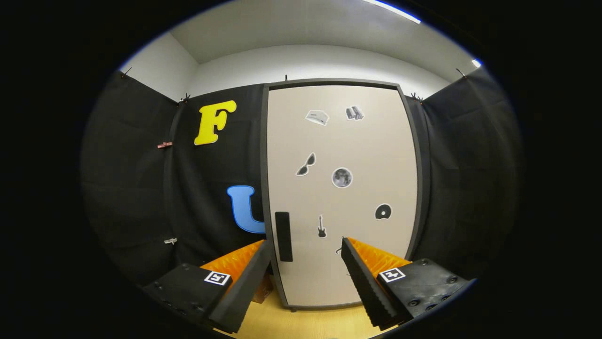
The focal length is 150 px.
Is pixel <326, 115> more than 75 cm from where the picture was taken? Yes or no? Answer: no
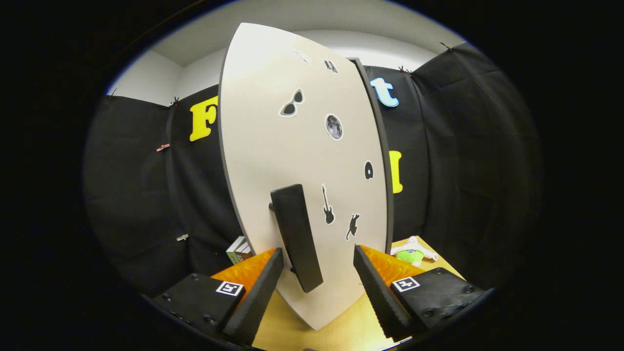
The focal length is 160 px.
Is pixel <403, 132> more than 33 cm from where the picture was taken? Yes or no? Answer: yes
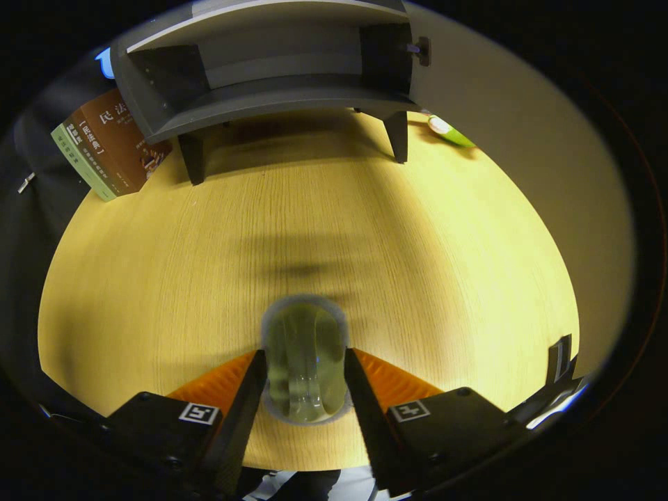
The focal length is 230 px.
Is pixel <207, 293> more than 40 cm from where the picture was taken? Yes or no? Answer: no
